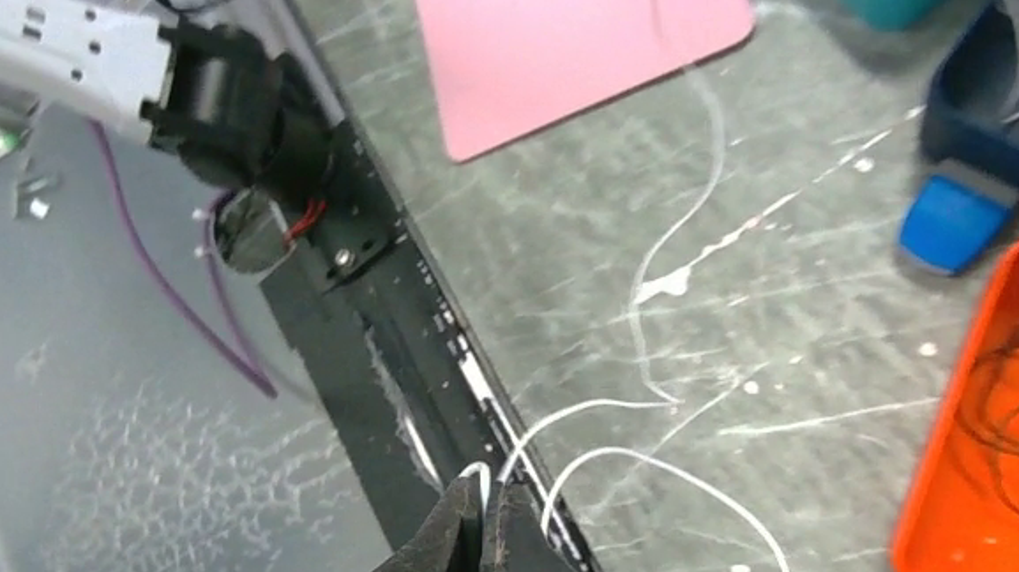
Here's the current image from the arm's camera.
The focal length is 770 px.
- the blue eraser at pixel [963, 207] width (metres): 0.043
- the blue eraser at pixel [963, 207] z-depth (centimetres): 39.6
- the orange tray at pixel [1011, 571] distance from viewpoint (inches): 15.3
